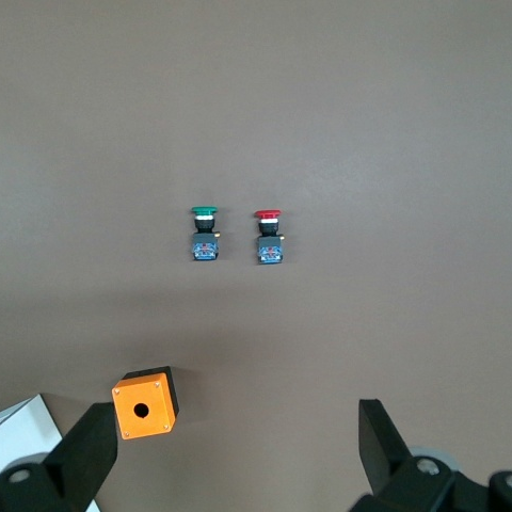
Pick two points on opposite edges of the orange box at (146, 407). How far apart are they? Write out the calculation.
Actual size ≈ 9.3 cm
Edge pixels: (139, 372), (152, 434)
Size in the image = √((152 - 139)² + (434 - 372)²) = 63 px
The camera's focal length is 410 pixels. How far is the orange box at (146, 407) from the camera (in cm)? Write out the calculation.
Distance from the camera = focal length × actual size / size in the image = 410 × 9.3 / 63 = 60.5 cm
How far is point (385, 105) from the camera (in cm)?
61.4
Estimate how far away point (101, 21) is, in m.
0.603
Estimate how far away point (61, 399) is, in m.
0.658
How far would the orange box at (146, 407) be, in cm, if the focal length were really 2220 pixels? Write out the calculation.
Distance from the camera = focal length × actual size / size in the image = 2220 × 9.3 / 63 = 327.7 cm
